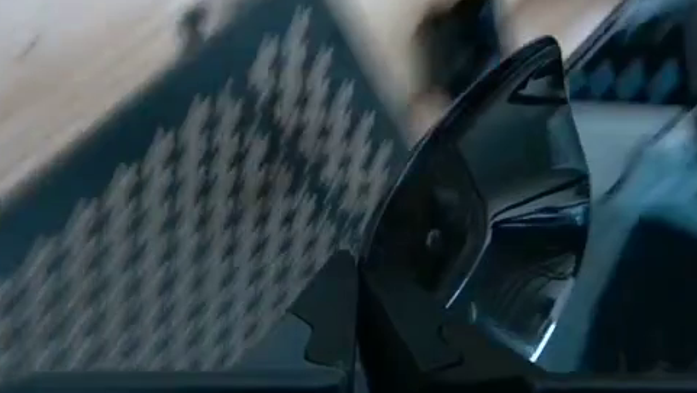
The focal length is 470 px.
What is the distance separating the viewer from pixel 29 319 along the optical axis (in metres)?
0.139

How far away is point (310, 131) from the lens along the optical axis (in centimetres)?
17.8

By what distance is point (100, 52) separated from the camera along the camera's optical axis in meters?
0.263

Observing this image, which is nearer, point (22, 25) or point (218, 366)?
point (218, 366)

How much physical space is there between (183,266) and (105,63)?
0.169 meters

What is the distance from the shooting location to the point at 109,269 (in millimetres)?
148

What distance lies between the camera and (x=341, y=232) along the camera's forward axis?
19.7cm

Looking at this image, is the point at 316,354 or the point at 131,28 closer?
the point at 316,354

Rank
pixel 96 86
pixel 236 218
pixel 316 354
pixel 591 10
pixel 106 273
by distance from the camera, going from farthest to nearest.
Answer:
pixel 591 10 → pixel 96 86 → pixel 236 218 → pixel 106 273 → pixel 316 354

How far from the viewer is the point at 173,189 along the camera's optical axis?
0.505 ft

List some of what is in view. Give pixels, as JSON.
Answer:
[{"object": "mini plate", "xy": [487, 221]}]

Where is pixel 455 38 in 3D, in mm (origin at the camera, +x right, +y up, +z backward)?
(90, 135, -406)

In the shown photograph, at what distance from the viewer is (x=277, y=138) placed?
17.1 centimetres

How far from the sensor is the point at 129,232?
0.149 m

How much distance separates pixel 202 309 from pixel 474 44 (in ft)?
1.128

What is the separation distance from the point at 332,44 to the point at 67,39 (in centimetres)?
17.4

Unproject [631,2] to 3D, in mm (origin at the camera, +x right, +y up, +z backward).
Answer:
(315, 217, -541)

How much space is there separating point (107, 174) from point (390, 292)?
0.340 ft
